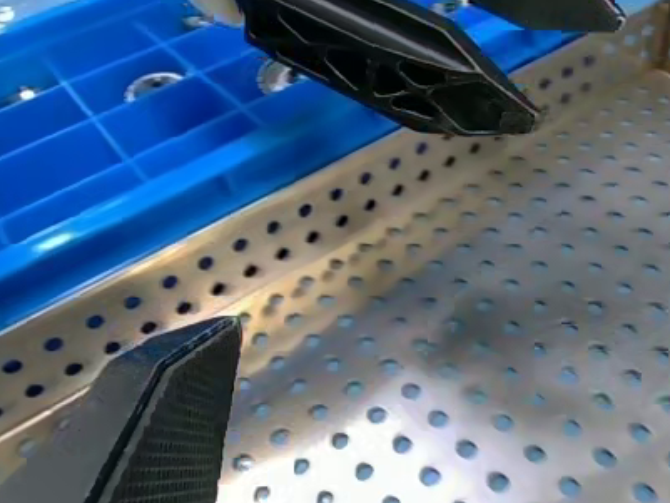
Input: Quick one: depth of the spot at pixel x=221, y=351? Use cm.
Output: 9.8cm
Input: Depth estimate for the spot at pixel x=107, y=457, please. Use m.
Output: 0.065m
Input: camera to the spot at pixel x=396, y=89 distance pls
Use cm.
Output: 15.8cm
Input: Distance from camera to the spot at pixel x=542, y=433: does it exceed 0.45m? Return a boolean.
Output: False
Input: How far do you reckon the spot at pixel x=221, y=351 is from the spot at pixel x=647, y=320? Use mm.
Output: 182mm
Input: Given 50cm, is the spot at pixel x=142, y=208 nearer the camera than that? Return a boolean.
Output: True
